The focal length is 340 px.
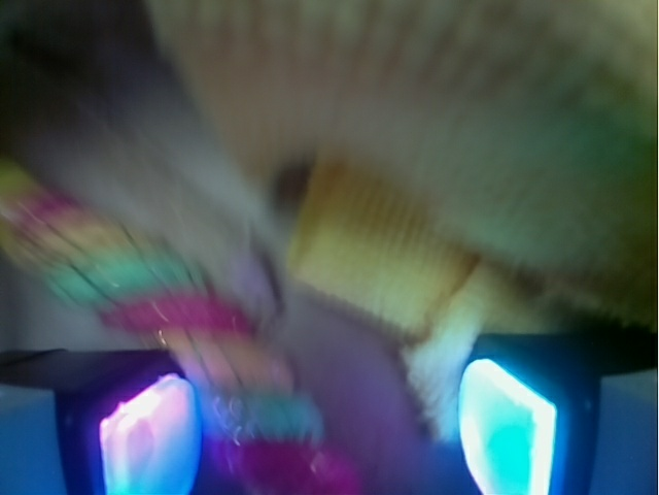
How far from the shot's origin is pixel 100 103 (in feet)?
0.215

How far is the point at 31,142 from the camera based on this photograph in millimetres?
67

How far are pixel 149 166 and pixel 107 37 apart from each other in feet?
0.090

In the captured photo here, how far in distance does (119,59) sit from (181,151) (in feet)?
0.074

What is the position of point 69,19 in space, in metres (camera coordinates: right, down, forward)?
(-0.051, -0.049, 0.064)

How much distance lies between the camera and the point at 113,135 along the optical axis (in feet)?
0.217

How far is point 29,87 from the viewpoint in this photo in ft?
0.217

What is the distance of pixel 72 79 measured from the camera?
66mm

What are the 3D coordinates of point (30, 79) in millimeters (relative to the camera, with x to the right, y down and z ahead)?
(-61, -37, 66)

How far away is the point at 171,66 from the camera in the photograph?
2.48 inches

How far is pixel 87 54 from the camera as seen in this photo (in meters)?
0.065

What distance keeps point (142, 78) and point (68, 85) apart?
18 mm

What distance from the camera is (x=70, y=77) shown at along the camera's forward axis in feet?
0.215

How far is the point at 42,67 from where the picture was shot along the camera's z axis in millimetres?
66

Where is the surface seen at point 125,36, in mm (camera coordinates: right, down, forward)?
(-37, -42, 63)
